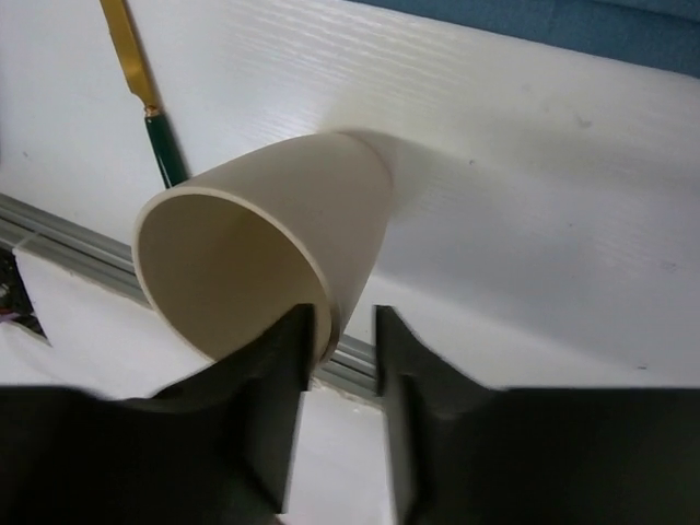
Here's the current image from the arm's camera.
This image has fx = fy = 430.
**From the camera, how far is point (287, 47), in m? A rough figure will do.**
approximately 0.20 m

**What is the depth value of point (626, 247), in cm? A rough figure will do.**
approximately 19 cm

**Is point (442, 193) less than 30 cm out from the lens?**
yes

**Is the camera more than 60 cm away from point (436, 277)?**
no

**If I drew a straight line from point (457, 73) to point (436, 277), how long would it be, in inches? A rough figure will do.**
approximately 4 in

